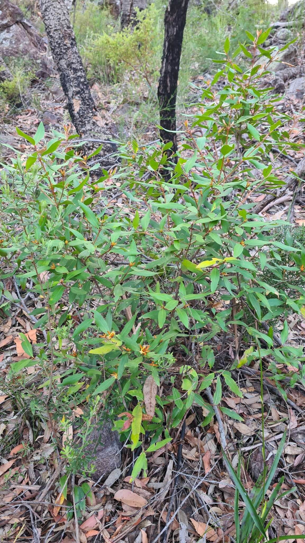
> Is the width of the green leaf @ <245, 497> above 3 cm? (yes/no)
No.
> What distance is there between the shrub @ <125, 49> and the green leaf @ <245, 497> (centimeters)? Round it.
277 cm.
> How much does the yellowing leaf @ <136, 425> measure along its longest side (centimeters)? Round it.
10 cm.
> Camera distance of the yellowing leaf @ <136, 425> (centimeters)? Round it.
84 cm.
